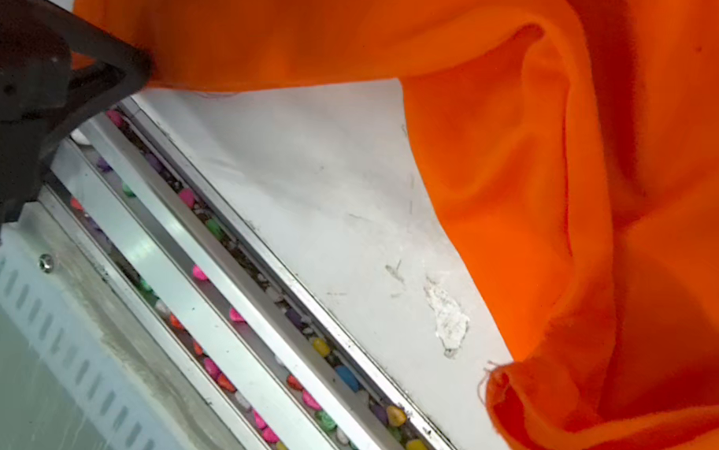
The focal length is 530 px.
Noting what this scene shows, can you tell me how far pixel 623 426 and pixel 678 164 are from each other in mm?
76

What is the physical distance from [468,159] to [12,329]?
0.980 feet

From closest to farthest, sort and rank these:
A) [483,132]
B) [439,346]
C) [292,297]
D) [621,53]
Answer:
1. [621,53]
2. [483,132]
3. [439,346]
4. [292,297]

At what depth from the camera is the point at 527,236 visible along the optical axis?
6.84 inches

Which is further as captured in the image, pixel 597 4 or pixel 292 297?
pixel 292 297

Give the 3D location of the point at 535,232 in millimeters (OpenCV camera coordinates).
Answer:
(60, 2, 171)

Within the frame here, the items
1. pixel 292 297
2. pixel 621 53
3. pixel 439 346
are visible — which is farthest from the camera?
pixel 292 297

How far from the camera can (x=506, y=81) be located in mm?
176

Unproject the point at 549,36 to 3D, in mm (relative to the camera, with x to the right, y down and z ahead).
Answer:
(56, -52, 149)

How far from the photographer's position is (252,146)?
250mm

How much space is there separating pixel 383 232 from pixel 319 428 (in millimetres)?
96

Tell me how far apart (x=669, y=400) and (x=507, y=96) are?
0.359 ft

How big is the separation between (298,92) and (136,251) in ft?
0.418

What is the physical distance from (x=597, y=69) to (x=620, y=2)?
0.019 meters

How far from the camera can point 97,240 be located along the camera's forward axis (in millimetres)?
319

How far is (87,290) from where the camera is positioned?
321mm

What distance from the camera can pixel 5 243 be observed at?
13.76 inches

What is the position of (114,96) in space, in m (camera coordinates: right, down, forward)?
(-0.098, -0.050, 0.259)

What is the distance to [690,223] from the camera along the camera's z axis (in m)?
0.143

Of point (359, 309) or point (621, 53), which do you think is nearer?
point (621, 53)

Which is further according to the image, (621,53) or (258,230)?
(258,230)

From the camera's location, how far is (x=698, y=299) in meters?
0.146

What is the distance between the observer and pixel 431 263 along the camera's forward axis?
0.207 metres
